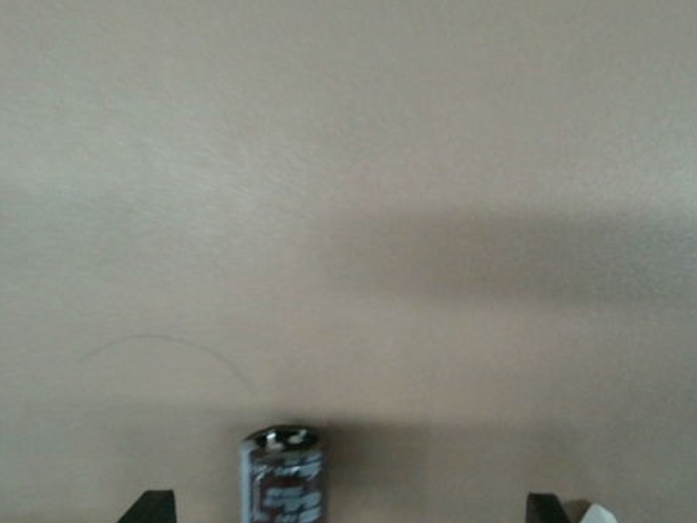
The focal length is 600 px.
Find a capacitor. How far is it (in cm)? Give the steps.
Position in the image: (282, 456)
Endpoints: (243, 508), (327, 506)
Apparent size = sqrt((327 - 243)**2 + (508 - 506)**2) = 84 px
Actual size ~ 2.8 cm
Distance = focal length * actual size / apparent size = 600 * 2.8 / 84 = 20.0 cm
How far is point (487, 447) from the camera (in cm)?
21.7
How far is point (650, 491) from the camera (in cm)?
21.9
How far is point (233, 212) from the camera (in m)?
0.207
